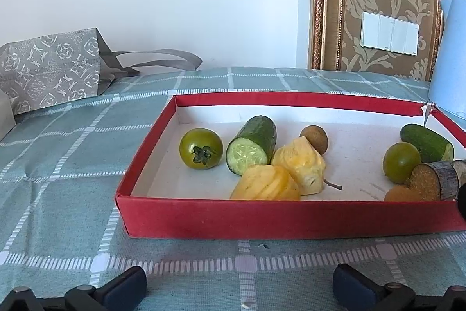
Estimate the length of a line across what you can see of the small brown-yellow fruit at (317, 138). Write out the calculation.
Physical span ≈ 2.6 cm
Opposite edges: (305, 127), (327, 147)
Span in pixels = √((327 − 305)² + (147 − 127)²) = 30 px
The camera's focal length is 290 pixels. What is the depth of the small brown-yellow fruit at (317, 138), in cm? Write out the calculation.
Distance from the camera = focal length × physical span / span in pixels = 290 × 2.6 / 30 = 25.1 cm
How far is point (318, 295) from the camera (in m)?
0.147
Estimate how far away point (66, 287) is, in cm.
14.5
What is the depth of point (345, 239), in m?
0.178
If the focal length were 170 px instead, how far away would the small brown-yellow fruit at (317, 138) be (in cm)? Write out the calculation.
Distance from the camera = focal length × physical span / span in pixels = 170 × 2.6 / 30 = 14.7 cm
